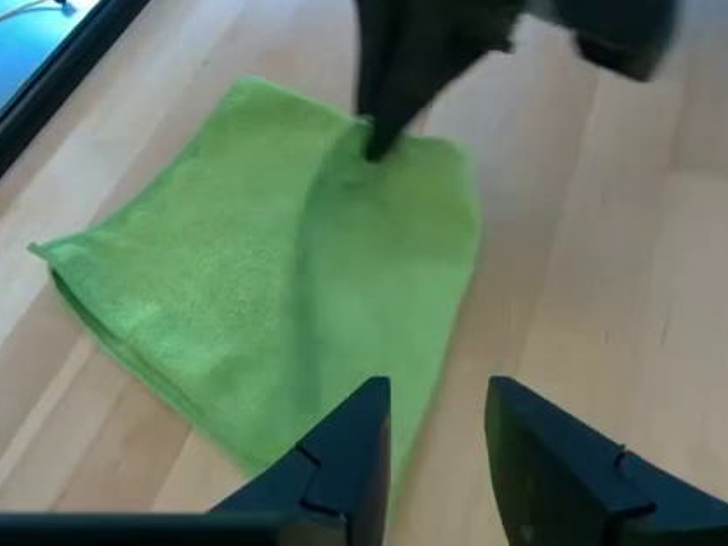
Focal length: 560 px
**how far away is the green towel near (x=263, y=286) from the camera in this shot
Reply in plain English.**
The distance from the camera to the green towel near (x=263, y=286) is 307 mm.

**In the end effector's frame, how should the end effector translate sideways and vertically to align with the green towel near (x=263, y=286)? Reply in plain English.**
To center the green towel near (x=263, y=286) on the tool axis, the gripper moves 76 mm left and 35 mm down.

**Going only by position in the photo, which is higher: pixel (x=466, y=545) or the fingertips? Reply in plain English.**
The fingertips are higher in the photo.

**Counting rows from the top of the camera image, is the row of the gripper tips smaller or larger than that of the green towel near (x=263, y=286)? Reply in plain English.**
The row number is larger for the gripper tips.

